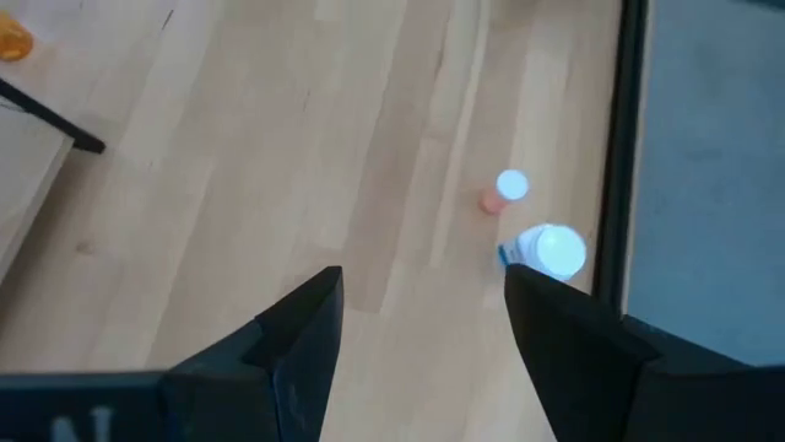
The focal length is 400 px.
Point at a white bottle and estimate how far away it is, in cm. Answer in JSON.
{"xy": [548, 247], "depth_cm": 30.4}
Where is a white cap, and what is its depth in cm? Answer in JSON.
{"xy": [510, 182], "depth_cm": 33.7}
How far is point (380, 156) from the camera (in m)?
0.400
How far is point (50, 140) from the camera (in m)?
0.335
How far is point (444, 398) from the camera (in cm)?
35.2
